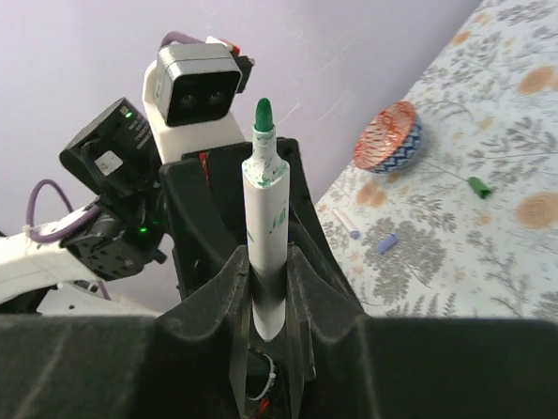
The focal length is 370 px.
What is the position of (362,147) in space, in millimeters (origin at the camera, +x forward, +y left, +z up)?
(591, -133, 100)

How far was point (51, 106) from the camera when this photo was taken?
63.0 cm

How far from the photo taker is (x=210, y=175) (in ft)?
0.711

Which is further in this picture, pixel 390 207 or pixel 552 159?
pixel 390 207

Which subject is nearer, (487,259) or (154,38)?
(487,259)

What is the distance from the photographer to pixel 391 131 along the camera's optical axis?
22.91 inches

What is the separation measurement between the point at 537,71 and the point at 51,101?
0.729 m

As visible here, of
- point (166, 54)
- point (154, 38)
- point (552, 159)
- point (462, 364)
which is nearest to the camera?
point (462, 364)

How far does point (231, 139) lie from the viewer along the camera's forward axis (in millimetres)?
238

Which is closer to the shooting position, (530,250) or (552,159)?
(530,250)

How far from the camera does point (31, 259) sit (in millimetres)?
356

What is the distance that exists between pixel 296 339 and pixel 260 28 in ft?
2.111

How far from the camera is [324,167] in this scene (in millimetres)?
748

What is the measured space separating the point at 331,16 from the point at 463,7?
240 millimetres

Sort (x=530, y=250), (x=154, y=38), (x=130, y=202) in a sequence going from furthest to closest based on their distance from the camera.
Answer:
(x=154, y=38), (x=530, y=250), (x=130, y=202)

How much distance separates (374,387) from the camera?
0.032 m

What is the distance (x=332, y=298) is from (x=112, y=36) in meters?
0.660

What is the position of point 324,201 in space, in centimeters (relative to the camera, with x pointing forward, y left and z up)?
(71.6, -8.7, 1.5)

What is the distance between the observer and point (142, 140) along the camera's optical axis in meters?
0.264

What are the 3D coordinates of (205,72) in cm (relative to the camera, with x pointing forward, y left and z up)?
(19.1, 3.8, 7.1)

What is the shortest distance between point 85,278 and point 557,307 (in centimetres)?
41.0

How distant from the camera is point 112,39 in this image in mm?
600

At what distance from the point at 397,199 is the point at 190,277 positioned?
38.5 cm
